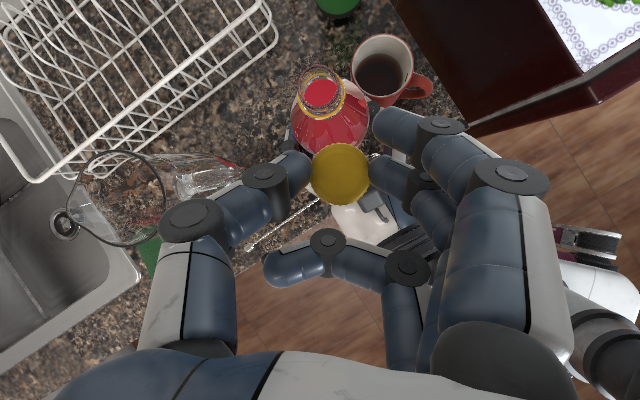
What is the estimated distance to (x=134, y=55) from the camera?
1.553ft

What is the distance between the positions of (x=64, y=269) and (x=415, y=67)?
0.981 metres

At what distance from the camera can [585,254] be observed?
2.714ft

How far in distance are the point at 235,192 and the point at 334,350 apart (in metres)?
1.582

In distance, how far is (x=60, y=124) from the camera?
1.558 feet

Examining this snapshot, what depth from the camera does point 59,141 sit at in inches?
19.89

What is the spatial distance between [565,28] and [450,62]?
1.224 ft

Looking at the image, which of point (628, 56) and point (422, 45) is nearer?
point (628, 56)

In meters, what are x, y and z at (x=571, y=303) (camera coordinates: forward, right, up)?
(0.611, 0.572, -0.235)

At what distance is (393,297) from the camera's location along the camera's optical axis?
0.316 ft

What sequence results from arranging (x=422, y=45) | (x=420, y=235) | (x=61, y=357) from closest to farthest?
(x=420, y=235)
(x=61, y=357)
(x=422, y=45)

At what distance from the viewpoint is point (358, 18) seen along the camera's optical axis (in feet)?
1.404

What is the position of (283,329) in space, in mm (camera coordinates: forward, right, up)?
(1474, -200, -710)

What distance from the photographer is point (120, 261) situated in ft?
1.684

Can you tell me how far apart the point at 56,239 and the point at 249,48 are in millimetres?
742

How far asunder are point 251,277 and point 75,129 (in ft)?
3.659

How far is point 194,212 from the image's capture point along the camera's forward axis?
0.308ft

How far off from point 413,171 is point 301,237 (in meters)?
1.321

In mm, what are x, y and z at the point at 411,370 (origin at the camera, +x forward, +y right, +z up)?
(77, 26, -49)

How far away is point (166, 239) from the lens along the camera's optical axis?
0.284 feet

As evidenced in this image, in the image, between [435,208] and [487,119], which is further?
[487,119]

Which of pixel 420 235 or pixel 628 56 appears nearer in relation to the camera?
pixel 420 235

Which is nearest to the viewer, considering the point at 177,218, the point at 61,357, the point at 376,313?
the point at 177,218
